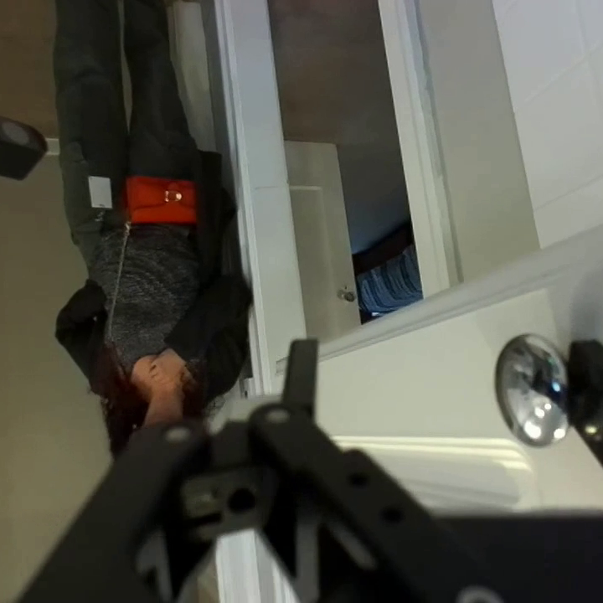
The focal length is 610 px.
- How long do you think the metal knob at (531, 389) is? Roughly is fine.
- 3 cm
